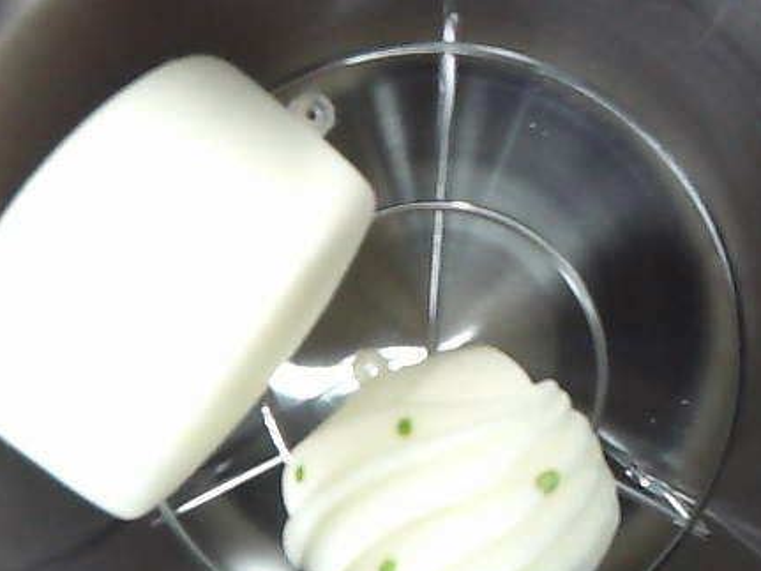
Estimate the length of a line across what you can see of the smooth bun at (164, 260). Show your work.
Physical size ≈ 5.7 cm
Edges: (20, 452), (282, 105)
Size in the image = √((282 - 20)² + (452 - 105)²) = 435 px
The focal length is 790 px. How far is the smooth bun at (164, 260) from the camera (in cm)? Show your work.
Depth = focal length × physical size / size in the image = 790 × 5.7 / 435 = 10.4 cm
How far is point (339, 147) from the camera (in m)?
0.147
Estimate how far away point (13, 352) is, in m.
0.099
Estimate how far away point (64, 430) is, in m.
0.103
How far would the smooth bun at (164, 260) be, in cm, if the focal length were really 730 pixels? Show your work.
Depth = focal length × physical size / size in the image = 730 × 5.7 / 435 = 9.6 cm
